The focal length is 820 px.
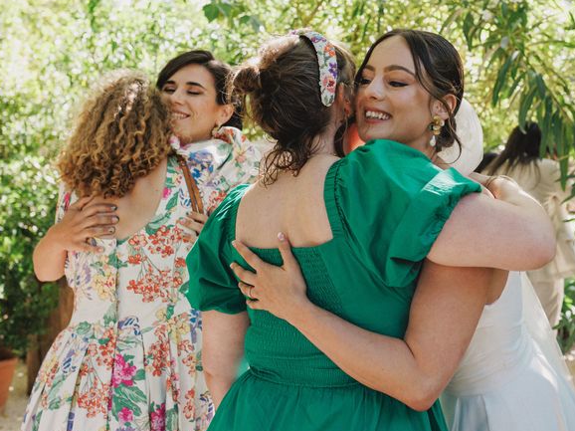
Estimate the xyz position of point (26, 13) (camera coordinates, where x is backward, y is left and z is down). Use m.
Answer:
(-11.08, 3.53, -2.73)

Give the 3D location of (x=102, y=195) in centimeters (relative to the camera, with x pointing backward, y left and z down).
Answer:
(-267, 60, -6)

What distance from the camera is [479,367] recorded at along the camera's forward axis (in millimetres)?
2027

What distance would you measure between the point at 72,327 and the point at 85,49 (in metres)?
4.20

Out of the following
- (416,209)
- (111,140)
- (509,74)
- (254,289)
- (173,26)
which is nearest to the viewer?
(416,209)

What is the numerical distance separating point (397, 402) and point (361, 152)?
0.52 metres

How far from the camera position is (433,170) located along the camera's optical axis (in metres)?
1.59

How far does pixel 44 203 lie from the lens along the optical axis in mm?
6579

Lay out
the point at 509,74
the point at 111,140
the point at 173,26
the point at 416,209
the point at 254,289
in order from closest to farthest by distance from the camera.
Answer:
the point at 416,209
the point at 254,289
the point at 111,140
the point at 509,74
the point at 173,26

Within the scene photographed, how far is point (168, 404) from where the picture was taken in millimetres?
2660

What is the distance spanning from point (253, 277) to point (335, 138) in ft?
1.22

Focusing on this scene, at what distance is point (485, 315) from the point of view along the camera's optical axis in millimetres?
2061

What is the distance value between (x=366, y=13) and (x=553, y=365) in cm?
353

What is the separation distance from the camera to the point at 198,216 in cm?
272

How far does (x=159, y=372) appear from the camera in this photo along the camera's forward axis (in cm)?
267

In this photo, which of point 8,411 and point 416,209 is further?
point 8,411

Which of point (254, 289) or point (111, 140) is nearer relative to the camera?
point (254, 289)

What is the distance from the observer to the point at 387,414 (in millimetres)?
1684

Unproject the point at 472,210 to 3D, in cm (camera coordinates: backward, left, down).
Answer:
(-154, -35, -1)

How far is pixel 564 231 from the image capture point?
6000 millimetres

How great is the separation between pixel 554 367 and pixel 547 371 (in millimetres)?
89

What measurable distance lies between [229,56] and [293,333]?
13.6 ft

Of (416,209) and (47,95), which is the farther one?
(47,95)
